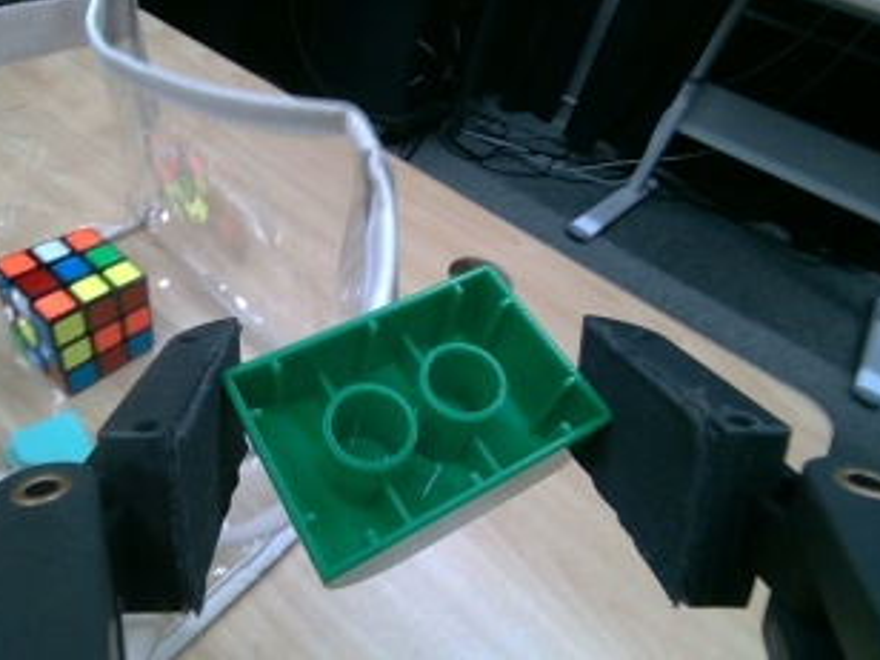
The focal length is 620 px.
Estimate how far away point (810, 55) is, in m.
1.61
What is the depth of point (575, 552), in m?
0.32
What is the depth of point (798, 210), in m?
1.90
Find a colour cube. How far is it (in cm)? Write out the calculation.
Pixel: (70, 281)
Edge pixels: (54, 238), (104, 375)
Apparent size = sqrt((104 - 54)^2 + (375 - 238)^2) = 146 px
Actual size ≈ 7.7 cm
Depth = focal length * actual size / apparent size = 620 * 7.7 / 146 = 32.7 cm
